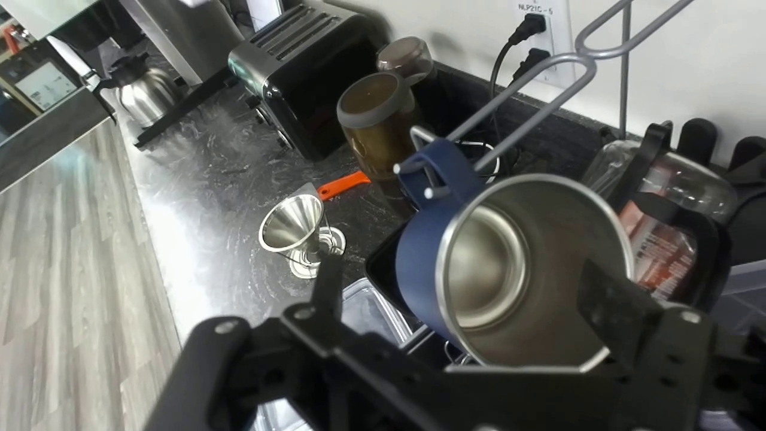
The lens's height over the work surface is 469 mm.
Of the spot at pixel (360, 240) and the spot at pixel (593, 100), the spot at pixel (593, 100) is higher.
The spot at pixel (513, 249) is 266 mm above the work surface.
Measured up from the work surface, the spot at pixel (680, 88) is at 166 mm.
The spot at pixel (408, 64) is 149 mm above the work surface.
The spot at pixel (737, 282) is 109 mm above the work surface.
